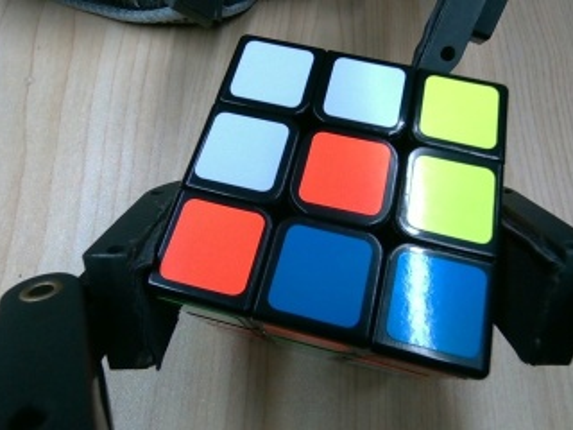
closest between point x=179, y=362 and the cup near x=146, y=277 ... not found
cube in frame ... YES
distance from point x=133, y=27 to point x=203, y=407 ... 0.146 m
